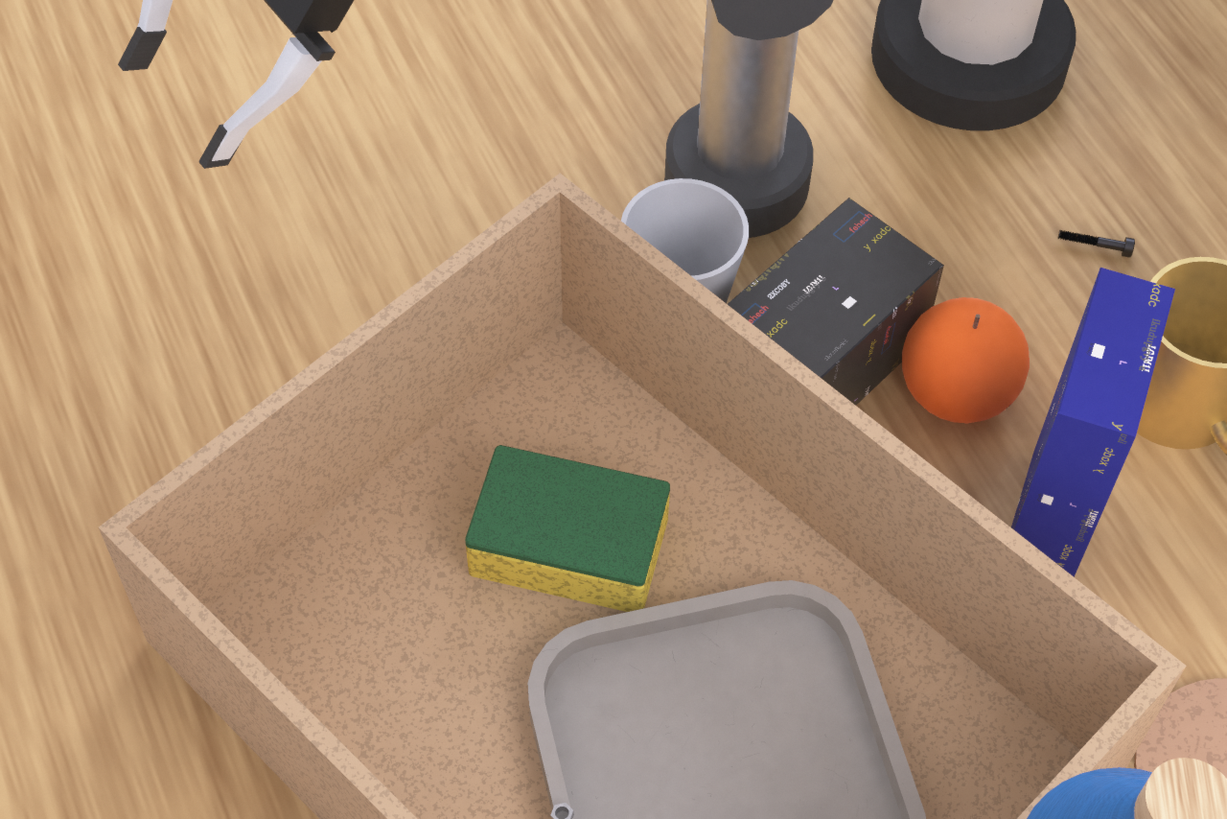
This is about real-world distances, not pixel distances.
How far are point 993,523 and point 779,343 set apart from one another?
0.551 ft

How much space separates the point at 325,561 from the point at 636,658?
0.173 meters

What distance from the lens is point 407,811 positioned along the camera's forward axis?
2.770 ft

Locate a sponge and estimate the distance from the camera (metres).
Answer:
(567, 528), 1.010 metres

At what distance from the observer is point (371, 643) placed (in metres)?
1.016

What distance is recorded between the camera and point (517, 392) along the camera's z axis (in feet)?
3.609

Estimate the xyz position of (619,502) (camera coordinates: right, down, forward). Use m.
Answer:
(0.003, 0.048, 1.019)

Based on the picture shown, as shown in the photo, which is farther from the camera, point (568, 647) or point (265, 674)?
point (568, 647)

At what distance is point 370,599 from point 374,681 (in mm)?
47

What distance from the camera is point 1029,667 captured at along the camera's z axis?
97.4 cm

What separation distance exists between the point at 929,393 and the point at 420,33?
416 millimetres

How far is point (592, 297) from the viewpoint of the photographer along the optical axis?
1.077 m

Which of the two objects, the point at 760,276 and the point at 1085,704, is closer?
the point at 1085,704

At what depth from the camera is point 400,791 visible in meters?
0.973

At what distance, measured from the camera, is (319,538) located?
1049 millimetres

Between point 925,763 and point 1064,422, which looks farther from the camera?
point 925,763

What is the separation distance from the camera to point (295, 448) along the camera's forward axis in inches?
38.96

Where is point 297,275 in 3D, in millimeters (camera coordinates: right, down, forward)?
(-183, -77, 1146)
